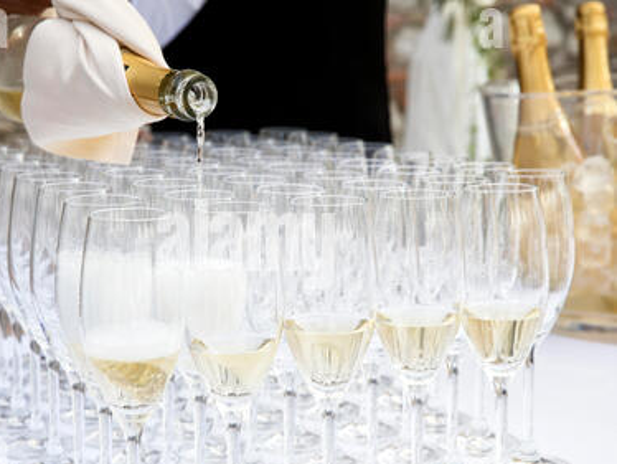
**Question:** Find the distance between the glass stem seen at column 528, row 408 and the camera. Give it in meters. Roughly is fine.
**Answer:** 1.16 meters.

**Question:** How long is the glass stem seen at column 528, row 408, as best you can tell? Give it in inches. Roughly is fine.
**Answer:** 3 inches.

